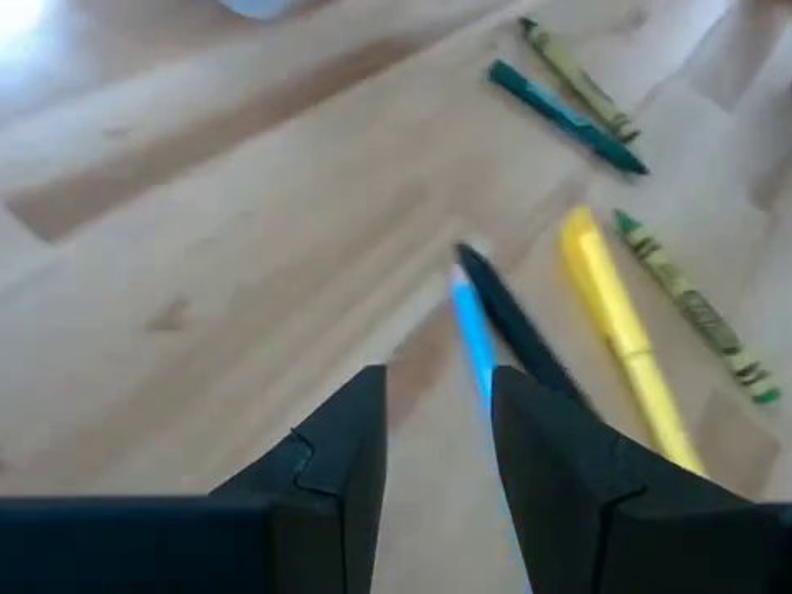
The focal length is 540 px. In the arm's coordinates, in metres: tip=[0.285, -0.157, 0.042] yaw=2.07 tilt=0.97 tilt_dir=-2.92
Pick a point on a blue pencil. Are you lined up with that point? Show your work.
Blue pencil: pixel (464, 296)
Going straight down, the gripper lands at: (363, 463)
Offset right in the picture ≈ 0.034 m
Offset up in the picture ≈ 0.060 m
Picture right, in the arm's axes = (cos(yaw), sin(yaw)) = (cos(2.07), sin(2.07)) = (-0.479, 0.878)
Picture up, in the arm's axes = (-sin(yaw), cos(yaw)) = (-0.878, -0.479)
Move = offset right · picture right + offset up · picture up = 0.034 · (-0.479, 0.878) + 0.060 · (-0.878, -0.479) = (-0.069, 0.001) m
Target = tip + move = (0.285, -0.157) + (-0.069, 0.001) = (0.216, -0.156) m
Length of the move = √((-0.069)² + 0.001²) = 0.069 m
Lined up (within 0.02 m)? 0.069 ≥ 0.02, so no
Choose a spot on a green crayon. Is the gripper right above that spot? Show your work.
Green crayon: pixel (746, 368)
Going straight down, the gripper lands at: (363, 463)
Offset right in the picture ≈ 0.162 m
Offset up in the picture ≈ 0.051 m
Picture right, in the arm's axes = (cos(yaw), sin(yaw)) = (cos(2.07), sin(2.07)) = (-0.479, 0.878)
Picture up, in the arm's axes = (-sin(yaw), cos(yaw)) = (-0.878, -0.479)
Move = offset right · picture right + offset up · picture up = 0.162 · (-0.479, 0.878) + 0.051 · (-0.878, -0.479) = (-0.122, 0.118) m
Target = tip + move = (0.285, -0.157) + (-0.122, 0.118) = (0.163, -0.039) m
Length of the move = √((-0.122)² + 0.118²) = 0.170 m
Lined up (within 0.02 m)? 0.170 ≥ 0.02, so no
